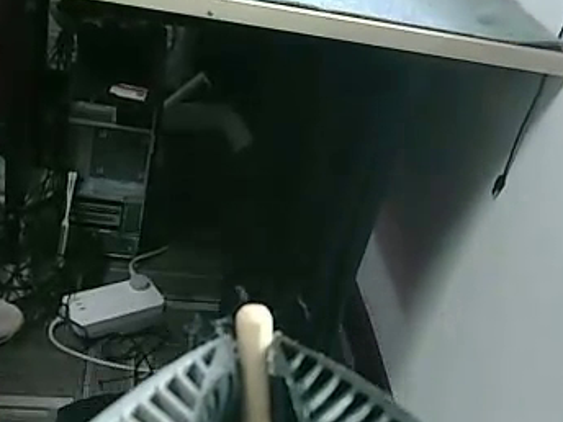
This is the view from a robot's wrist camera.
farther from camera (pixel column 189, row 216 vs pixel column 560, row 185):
Pixel column 189, row 216
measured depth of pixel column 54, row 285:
109.6 cm
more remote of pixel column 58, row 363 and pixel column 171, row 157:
Pixel column 171, row 157
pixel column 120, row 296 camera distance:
108.1 cm
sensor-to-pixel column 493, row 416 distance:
70.6 cm
